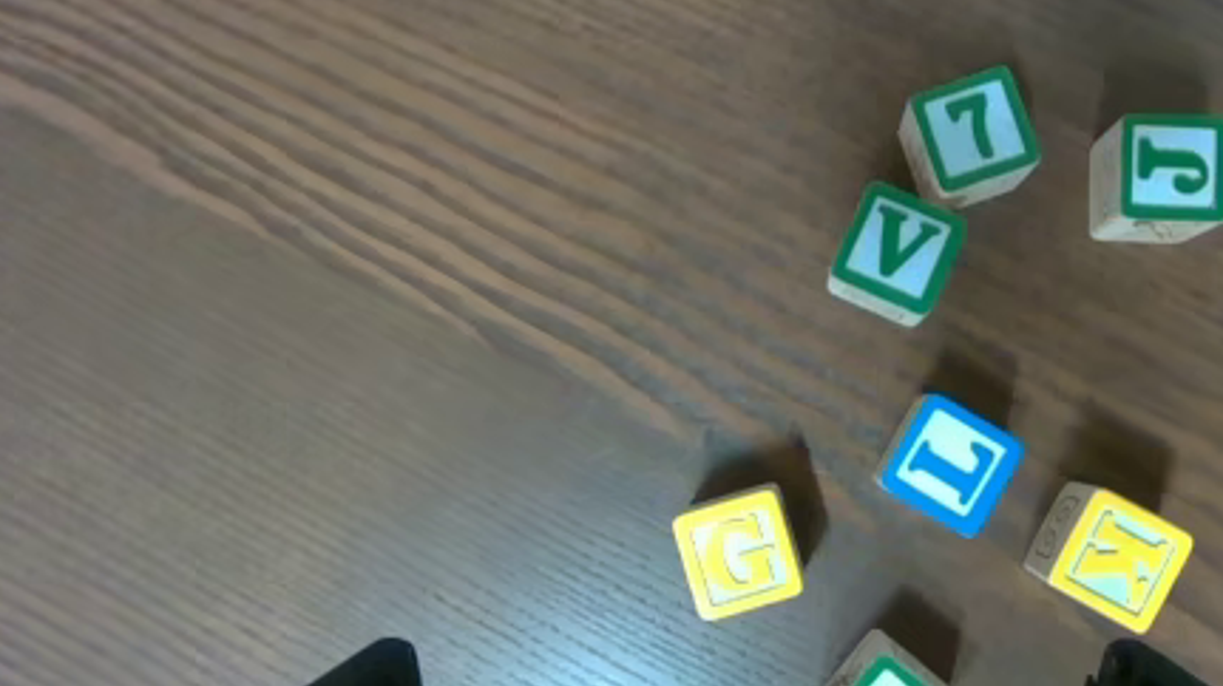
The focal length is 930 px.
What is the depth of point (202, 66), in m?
0.306
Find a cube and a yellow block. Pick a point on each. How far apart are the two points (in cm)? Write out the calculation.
Cube: pixel (963, 128), depth ≈ 25.8 cm
Yellow block: pixel (736, 548), depth ≈ 25.5 cm
Difference across the image ≈ 13.3 cm
Depth difference = 25.8 − 25.5 = 0.3 cm
Distance = √(difference across the image² + depth difference²) = √(13.3² + 0.3²) = 13.3 cm
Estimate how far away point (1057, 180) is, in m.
0.286
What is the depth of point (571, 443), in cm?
29.1
